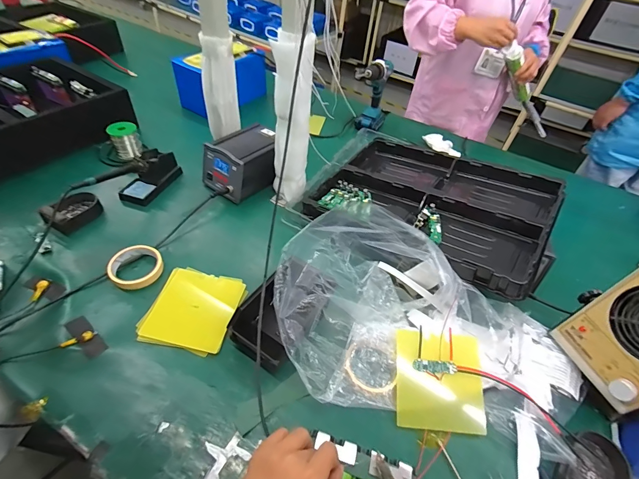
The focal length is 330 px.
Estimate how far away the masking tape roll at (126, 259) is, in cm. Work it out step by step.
Endpoints: (106, 266), (163, 266)
True size ≈ 10.8 cm
Apparent size = 163 - 106 = 57 px
Depth = focal length · true size / apparent size = 330 · 10.8 / 57 = 62.5 cm
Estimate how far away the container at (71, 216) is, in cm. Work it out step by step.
Endpoints: (45, 223), (94, 194)
True size ≈ 12.2 cm
Apparent size = √((94 - 45)² + (223 - 194)²) = 57 px
Depth = focal length · true size / apparent size = 330 · 12.2 / 57 = 70.6 cm
